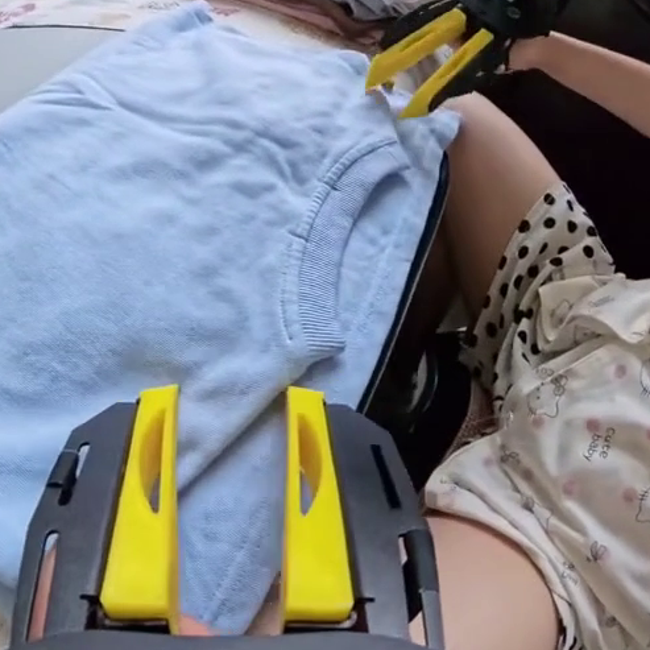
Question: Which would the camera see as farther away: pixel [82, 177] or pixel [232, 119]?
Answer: pixel [232, 119]

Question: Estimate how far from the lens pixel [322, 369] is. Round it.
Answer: 0.32 metres

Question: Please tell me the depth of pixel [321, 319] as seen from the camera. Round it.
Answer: 0.34 metres

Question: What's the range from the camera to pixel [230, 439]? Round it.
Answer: 0.27 metres

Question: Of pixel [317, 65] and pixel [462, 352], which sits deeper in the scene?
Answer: pixel [462, 352]

